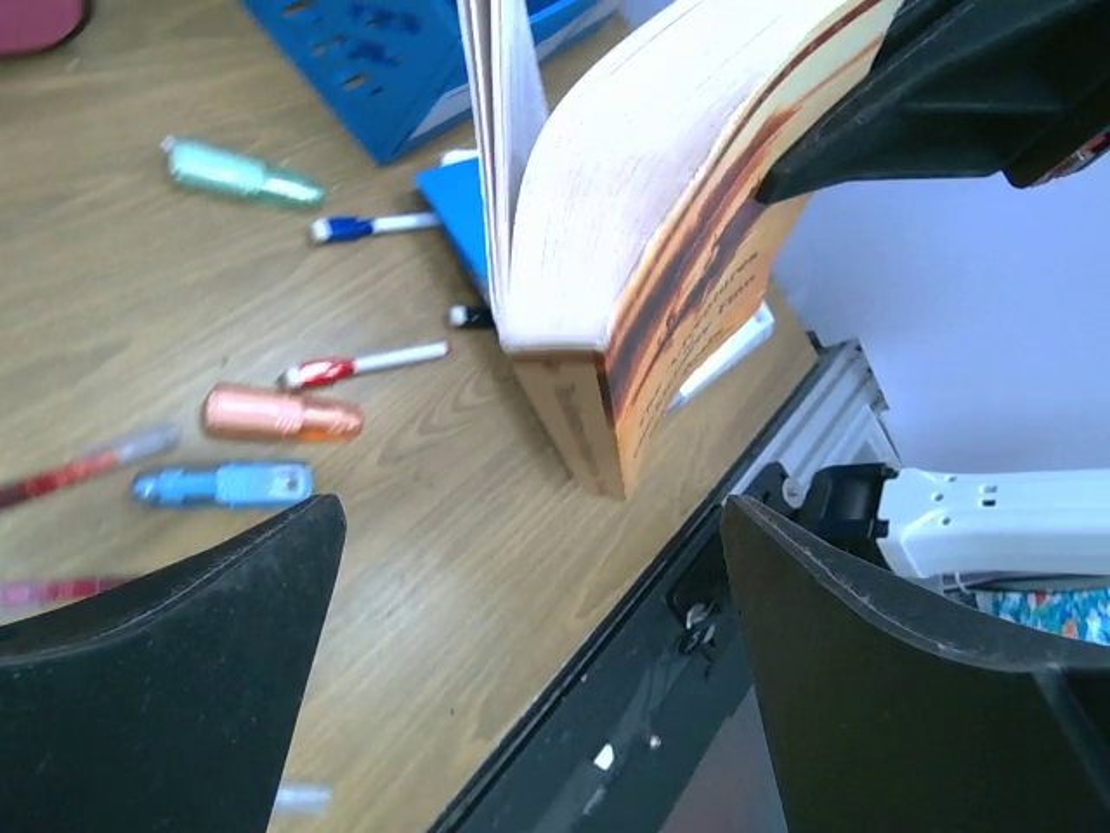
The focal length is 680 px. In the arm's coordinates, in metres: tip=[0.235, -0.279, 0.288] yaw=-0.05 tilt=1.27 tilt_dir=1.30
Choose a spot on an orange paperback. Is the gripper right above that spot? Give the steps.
Orange paperback: pixel (659, 261)
Where the gripper would land: (249, 591)
Offset right in the picture ≈ 0.000 m
Offset up in the picture ≈ 0.040 m
Picture right, in the arm's axes = (cos(yaw), sin(yaw)) = (cos(-0.05), sin(-0.05)) = (0.999, -0.050)
Picture up, in the arm's axes = (-sin(yaw), cos(yaw)) = (0.050, 0.999)
Move = offset right * picture right + offset up * picture up = 0.000 * (0.999, -0.050) + 0.040 * (0.050, 0.999) = (0.002, 0.040) m
Target = tip + move = (0.235, -0.279) + (0.002, 0.040) = (0.237, -0.239) m
Distance to move = sqrt(0.002^2 + 0.040^2) = 0.040 m
Lined up (within 0.02 m)? 0.040 >= 0.02, so no
